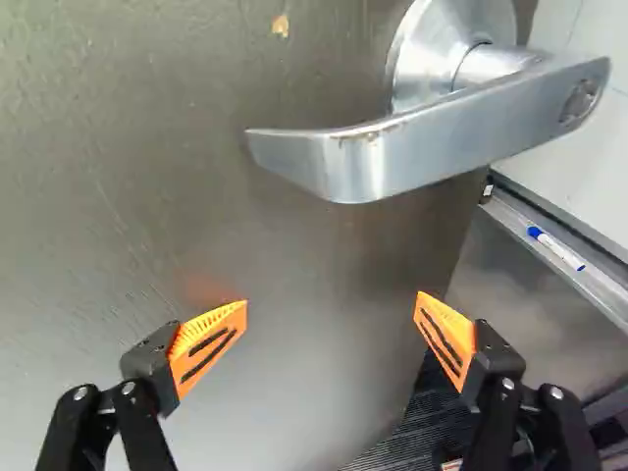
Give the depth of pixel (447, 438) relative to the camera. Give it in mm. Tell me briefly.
About 759 millimetres from the camera.
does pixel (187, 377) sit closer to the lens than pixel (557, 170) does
yes
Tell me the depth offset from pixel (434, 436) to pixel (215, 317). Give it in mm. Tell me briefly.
Approximately -614 millimetres.
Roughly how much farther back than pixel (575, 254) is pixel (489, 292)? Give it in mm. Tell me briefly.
Looks like 430 millimetres.
